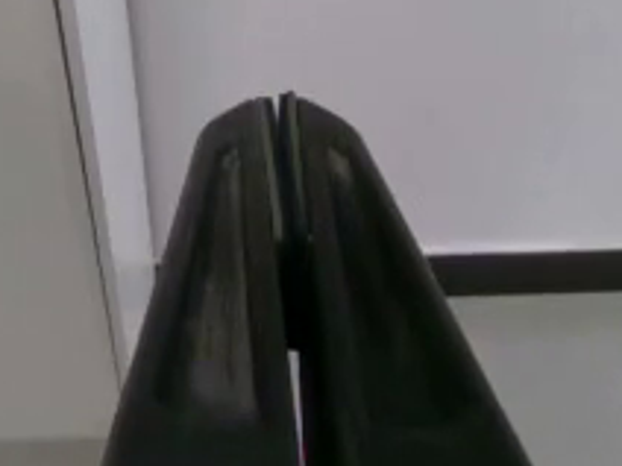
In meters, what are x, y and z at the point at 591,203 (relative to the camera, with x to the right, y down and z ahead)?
(0.331, -0.037, 1.197)

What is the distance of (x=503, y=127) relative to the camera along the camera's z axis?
1.099 metres

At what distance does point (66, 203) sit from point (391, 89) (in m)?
0.448

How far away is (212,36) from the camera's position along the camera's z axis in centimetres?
97.7

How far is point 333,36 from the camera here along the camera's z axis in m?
0.992

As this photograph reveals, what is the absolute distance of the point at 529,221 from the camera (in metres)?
1.214

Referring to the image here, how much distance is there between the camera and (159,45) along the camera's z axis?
978 millimetres

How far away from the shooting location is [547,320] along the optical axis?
48.26 inches

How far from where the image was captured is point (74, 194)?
2.331 feet

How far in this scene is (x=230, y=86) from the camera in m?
1.022

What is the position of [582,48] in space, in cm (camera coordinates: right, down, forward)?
(27.7, -19.3, 102.3)

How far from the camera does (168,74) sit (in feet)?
3.312

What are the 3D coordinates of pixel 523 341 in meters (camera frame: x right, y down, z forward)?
(0.252, 0.130, 1.208)

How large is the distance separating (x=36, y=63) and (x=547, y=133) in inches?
25.89
